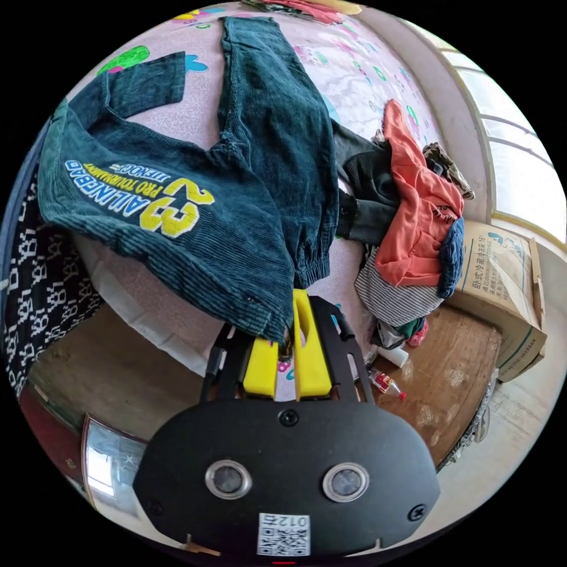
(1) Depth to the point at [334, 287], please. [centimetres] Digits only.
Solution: 50.6
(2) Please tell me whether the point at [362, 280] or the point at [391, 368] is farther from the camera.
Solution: point at [391, 368]
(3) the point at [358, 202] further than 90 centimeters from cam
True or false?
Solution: False.
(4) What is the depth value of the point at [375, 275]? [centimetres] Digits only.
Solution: 50.1
